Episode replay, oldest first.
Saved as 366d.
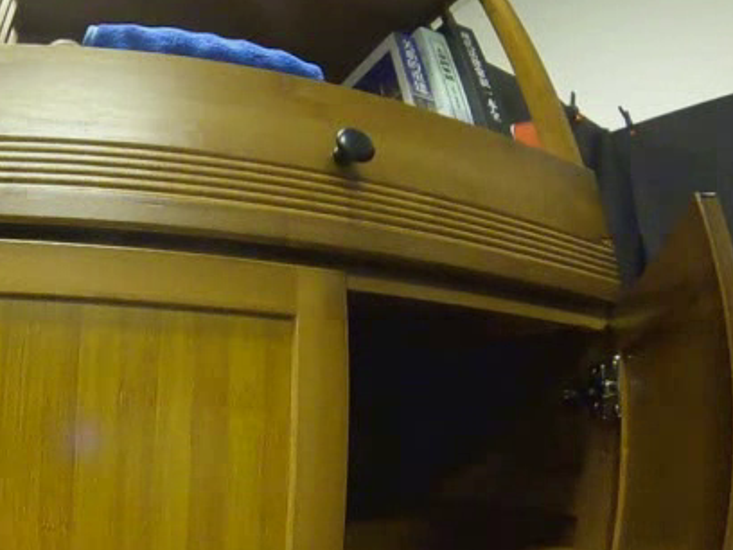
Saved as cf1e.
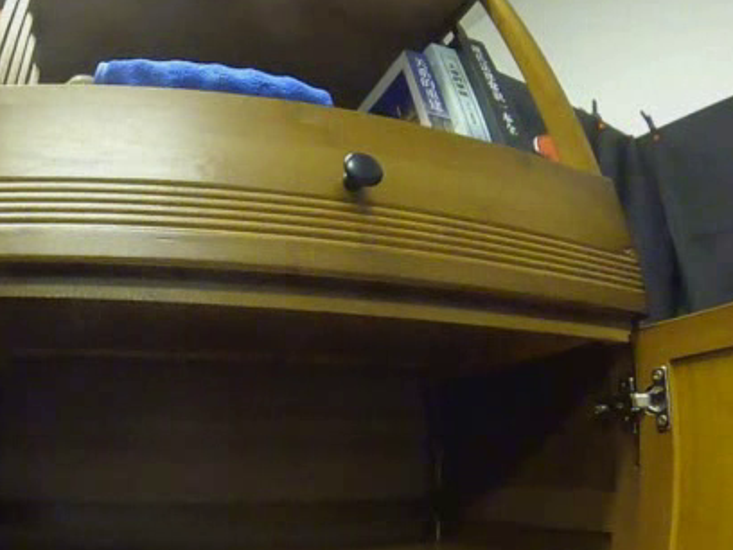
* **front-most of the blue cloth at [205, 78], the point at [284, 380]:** The blue cloth at [205, 78]
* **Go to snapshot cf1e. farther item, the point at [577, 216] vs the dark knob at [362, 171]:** The point at [577, 216]
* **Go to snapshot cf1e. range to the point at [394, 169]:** 0.385 m
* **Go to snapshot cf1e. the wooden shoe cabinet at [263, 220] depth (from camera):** 0.322 m
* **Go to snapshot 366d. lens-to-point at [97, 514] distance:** 0.216 m
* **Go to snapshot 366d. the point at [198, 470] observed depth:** 0.249 m
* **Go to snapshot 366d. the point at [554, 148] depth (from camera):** 0.545 m
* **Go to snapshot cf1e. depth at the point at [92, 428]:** 0.520 m
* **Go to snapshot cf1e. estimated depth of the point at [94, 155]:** 0.299 m
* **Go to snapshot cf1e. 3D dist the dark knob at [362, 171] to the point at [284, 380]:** 0.356 m
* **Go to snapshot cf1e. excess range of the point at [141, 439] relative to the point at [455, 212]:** 0.147 m
